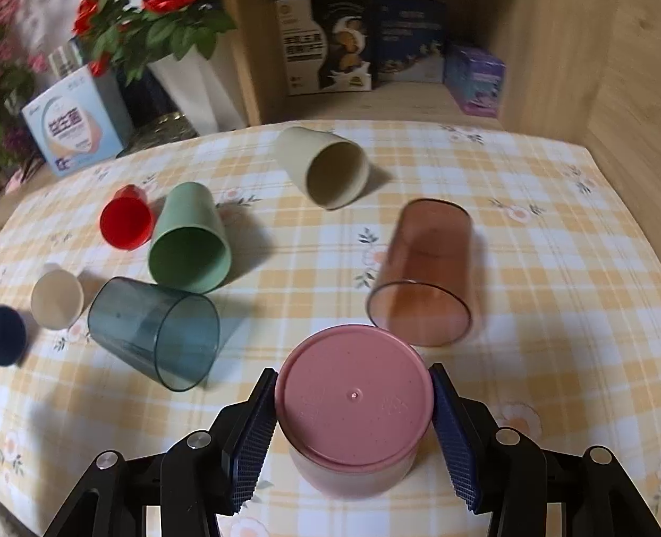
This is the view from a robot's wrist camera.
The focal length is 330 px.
- I want to know how far the point at (403, 516) is from the camera.
(A) 0.148 m
(B) 0.225 m
- (A)
- What is the distance between the camera and the point at (433, 279)?
(A) 0.043 m
(B) 0.174 m
(C) 0.086 m
(D) 0.349 m
- (B)
- Can you tell how far the point at (272, 334) is from the camera?
(A) 0.238 m
(B) 0.343 m
(C) 0.165 m
- (A)
- Length of the straight line joining the point at (272, 334) and the point at (302, 527)?
(A) 0.138 m
(B) 0.200 m
- (A)
- At what distance from the camera does the point at (302, 527) appear?
(A) 0.324 m
(B) 0.069 m
(C) 0.149 m
(D) 0.032 m
- (C)
- What depth does the camera see the point at (499, 61) at?
(A) 0.047 m
(B) 0.428 m
(C) 0.098 m
(D) 0.205 m
- (B)
- From where this photo was taken, how far away is the point at (344, 48)?
(A) 0.272 m
(B) 0.527 m
- (B)
